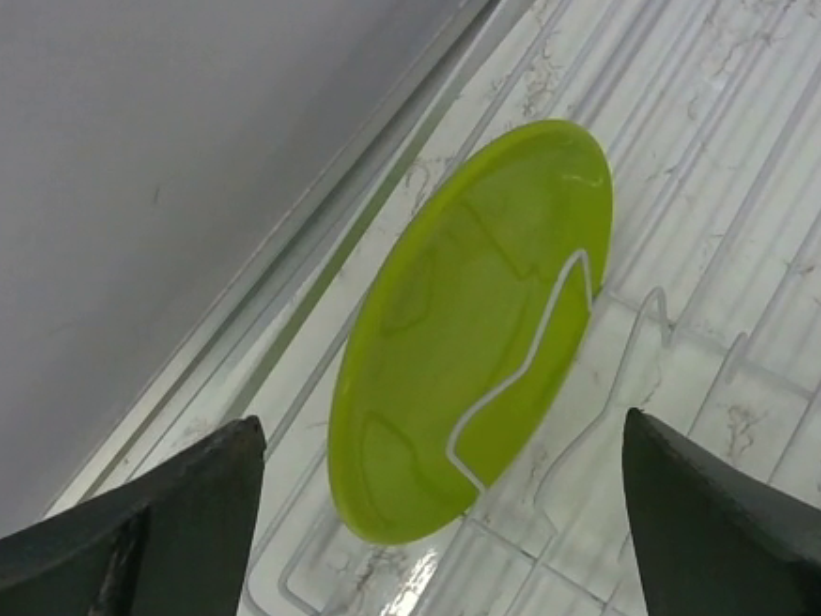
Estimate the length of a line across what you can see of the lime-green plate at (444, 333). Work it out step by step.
Actual span: about 14.1 cm
Opposite edges: (364, 537), (571, 124)
Span in pixels = sqrt((571 - 364)^2 + (537 - 124)^2) = 462 px
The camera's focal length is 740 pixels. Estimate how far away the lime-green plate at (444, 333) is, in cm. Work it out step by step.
Distance = focal length * actual span / span in pixels = 740 * 14.1 / 462 = 22.6 cm
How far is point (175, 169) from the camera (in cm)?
31.0
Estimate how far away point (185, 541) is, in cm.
10.6
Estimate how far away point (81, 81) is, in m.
0.25
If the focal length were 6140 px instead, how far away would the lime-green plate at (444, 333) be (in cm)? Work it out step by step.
Distance = focal length * actual span / span in pixels = 6140 * 14.1 / 462 = 187.4 cm
